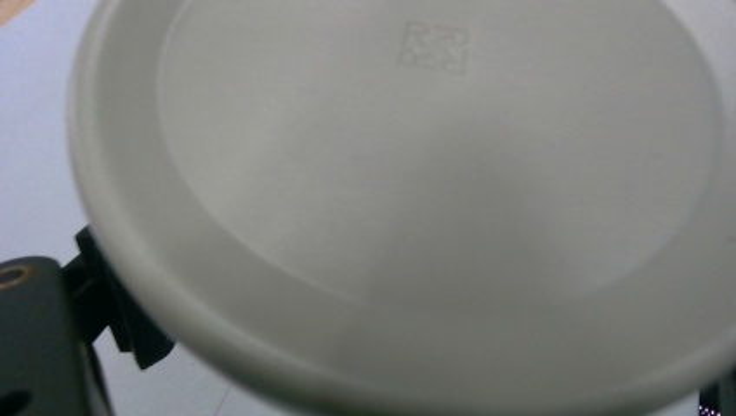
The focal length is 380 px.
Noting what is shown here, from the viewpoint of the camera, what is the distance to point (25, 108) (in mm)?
255

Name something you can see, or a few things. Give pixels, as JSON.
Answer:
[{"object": "lid", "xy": [417, 200]}]

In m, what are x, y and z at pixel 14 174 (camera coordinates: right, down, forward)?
(-0.220, -0.021, 0.232)

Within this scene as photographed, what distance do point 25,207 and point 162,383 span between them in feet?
0.465

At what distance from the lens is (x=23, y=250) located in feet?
0.687

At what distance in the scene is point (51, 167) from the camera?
234mm

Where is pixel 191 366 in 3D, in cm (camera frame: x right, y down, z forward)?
(-8.6, 7.7, 18.2)

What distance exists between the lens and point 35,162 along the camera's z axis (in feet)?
0.775

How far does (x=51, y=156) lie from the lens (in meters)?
0.238

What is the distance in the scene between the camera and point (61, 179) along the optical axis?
0.756 feet

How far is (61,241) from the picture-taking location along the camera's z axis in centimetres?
21.2

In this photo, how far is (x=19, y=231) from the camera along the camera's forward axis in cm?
21.5
